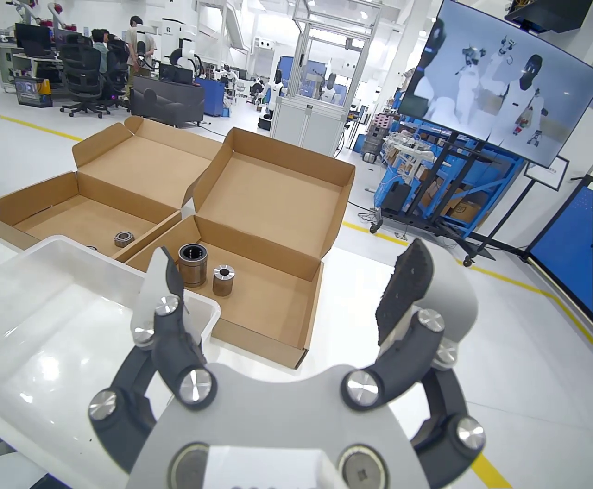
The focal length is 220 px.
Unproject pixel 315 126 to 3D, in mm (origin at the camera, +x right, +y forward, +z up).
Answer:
(379, 2961, 1487)

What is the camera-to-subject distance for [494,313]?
5.109 ft

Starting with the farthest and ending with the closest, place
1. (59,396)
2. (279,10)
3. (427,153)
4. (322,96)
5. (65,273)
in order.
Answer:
(279,10), (322,96), (427,153), (65,273), (59,396)

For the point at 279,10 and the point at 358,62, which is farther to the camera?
the point at 279,10

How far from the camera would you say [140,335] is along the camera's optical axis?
8.0 cm

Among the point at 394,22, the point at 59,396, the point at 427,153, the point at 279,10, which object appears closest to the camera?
the point at 59,396

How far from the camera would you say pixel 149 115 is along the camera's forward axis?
3518 millimetres

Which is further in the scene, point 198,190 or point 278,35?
point 278,35

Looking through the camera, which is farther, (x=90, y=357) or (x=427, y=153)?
(x=427, y=153)

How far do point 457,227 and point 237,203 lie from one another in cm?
296.9

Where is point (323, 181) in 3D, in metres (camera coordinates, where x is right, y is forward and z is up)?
(0.089, 0.559, 0.138)

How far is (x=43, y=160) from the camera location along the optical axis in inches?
70.13

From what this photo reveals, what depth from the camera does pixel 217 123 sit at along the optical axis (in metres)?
4.613

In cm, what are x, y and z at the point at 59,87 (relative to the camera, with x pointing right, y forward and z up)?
(-353.6, 313.4, 232.0)

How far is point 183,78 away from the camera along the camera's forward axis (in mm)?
3477

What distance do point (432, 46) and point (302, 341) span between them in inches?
87.45

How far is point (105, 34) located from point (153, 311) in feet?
17.177

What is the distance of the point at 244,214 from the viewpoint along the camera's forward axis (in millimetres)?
516

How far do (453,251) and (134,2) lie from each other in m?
7.607

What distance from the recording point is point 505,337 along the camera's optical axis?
136.5cm

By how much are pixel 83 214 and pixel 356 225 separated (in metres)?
2.103

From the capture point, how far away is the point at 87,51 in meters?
2.762

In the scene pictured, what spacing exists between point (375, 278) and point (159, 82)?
163.48 inches
